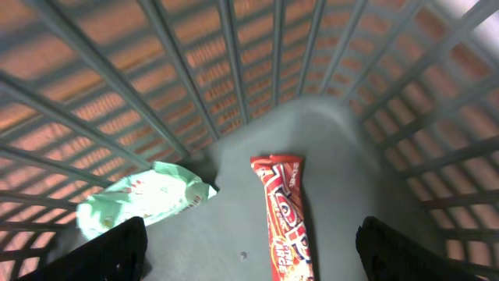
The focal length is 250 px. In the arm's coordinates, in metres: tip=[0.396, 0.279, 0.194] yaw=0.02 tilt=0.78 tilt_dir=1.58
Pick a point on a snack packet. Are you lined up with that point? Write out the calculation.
Snack packet: pixel (277, 168)
Spot straight below the gripper: (248, 227)
Gap right in the picture ≈ 0.028 m
Gap up in the picture ≈ 0.056 m
Picture right, in the arm's axes = (cos(yaw), sin(yaw)) = (cos(0.02), sin(0.02)) = (1.000, 0.020)
Picture up, in the arm's axes = (-sin(yaw), cos(yaw)) = (-0.020, 1.000)
Move = gap right · picture right + gap up · picture up = 0.028 · (1.000, 0.020) + 0.056 · (-0.020, 1.000) = (0.027, 0.057) m
New position = tip + move = (0.396, 0.279) + (0.027, 0.057) = (0.423, 0.336) m
Length of the move = √(0.027² + 0.057²) = 0.063 m
Lined up (within 0.02 m)? 0.063 ≥ 0.02, so no
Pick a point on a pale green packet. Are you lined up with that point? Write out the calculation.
Pale green packet: pixel (154, 193)
Spot straight below the gripper: (248, 227)
Gap right in the picture ≈ -0.083 m
Gap up in the picture ≈ 0.028 m
Picture right, in the arm's axes = (cos(yaw), sin(yaw)) = (cos(0.02), sin(0.02)) = (1.000, 0.020)
Picture up, in the arm's axes = (-sin(yaw), cos(yaw)) = (-0.020, 1.000)
Move = gap right · picture right + gap up · picture up = -0.083 · (1.000, 0.020) + 0.028 · (-0.020, 1.000) = (-0.084, 0.026) m
New position = tip + move = (0.396, 0.279) + (-0.084, 0.026) = (0.312, 0.305) m
Length of the move = √((-0.084)² + 0.026²) = 0.088 m
Lined up (within 0.02 m)? 0.088 ≥ 0.02, so no
